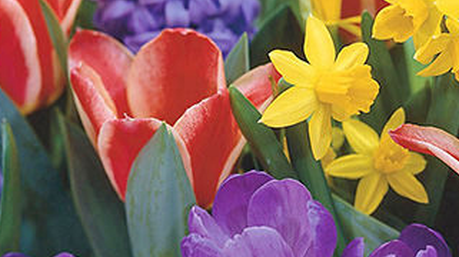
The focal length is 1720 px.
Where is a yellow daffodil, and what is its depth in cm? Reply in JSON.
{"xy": [321, 86], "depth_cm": 63.7}
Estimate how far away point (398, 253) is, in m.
0.651
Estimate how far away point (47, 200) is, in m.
0.758
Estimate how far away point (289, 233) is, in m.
0.645
